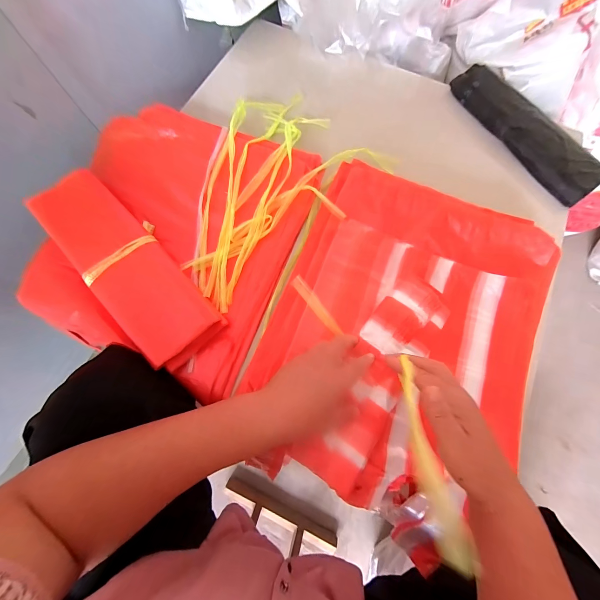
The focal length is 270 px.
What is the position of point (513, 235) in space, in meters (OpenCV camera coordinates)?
(0.347, -0.105, 0.439)

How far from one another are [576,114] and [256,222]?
2.938 feet

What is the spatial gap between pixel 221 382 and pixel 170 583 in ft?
0.688

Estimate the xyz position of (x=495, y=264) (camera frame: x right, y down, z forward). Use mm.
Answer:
(315, -57, 433)

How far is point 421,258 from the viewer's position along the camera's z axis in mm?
444

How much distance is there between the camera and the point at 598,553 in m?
0.709

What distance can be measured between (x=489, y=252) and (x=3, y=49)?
0.781 metres

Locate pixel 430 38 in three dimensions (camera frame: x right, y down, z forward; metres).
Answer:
(0.267, -0.533, 0.548)

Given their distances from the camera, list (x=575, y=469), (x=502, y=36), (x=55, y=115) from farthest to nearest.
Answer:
1. (x=575, y=469)
2. (x=502, y=36)
3. (x=55, y=115)

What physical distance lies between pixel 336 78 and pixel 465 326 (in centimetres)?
62.9

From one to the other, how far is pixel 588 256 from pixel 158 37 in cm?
144.8

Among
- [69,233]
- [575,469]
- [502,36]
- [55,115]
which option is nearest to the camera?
[69,233]

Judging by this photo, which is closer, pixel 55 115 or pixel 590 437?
pixel 55 115

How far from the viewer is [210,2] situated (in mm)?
569

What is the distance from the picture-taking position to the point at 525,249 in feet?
1.417

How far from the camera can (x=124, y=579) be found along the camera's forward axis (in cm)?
24.8

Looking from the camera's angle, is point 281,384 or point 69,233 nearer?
point 281,384

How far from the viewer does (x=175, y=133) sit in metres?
0.509

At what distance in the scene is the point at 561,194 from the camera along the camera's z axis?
499mm

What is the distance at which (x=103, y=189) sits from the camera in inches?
17.95

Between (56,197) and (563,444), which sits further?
(563,444)

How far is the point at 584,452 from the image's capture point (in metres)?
0.790

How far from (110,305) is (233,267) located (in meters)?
0.186
